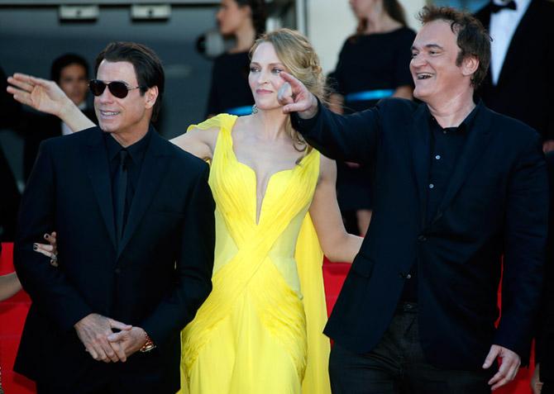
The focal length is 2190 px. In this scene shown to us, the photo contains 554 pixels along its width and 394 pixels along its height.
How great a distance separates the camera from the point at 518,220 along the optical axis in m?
8.66

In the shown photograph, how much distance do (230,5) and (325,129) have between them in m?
6.69

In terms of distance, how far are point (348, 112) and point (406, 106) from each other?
205 inches

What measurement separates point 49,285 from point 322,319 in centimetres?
231

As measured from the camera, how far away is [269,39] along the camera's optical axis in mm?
10531

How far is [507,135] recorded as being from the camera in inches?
350

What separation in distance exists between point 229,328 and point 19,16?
10.9m

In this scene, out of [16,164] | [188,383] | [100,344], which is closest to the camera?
[100,344]

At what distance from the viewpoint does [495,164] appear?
28.7 ft

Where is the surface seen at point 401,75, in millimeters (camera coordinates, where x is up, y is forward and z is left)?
(767, 13812, -786)

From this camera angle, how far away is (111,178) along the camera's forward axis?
8.62m

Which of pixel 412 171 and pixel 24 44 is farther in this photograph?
pixel 24 44

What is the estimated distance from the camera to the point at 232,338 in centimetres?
967

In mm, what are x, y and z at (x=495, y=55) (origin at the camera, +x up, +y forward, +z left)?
(915, 14164, -1416)

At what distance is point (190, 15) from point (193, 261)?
38.9 ft

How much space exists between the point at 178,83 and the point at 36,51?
1555mm

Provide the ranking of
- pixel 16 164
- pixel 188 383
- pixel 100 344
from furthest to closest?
pixel 16 164 → pixel 188 383 → pixel 100 344

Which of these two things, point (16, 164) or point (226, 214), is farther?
point (16, 164)

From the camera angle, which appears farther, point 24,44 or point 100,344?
point 24,44

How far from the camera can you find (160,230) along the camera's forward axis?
864 cm

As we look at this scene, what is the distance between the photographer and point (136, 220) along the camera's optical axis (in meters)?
8.52

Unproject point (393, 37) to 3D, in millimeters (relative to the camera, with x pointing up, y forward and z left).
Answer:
(1016, 13930, -740)

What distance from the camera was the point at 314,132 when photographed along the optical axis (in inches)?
322
